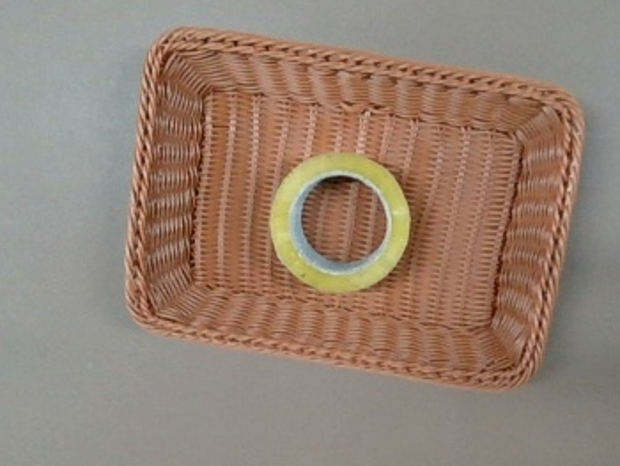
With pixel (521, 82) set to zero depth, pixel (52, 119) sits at 11.3 cm.
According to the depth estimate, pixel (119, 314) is 63.8 cm from the camera.
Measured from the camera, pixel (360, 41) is 59.3 cm away.
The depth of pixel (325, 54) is 54.2 cm.
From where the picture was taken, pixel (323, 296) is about 61.2 cm away.
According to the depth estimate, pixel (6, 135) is 63.8 cm from the camera.
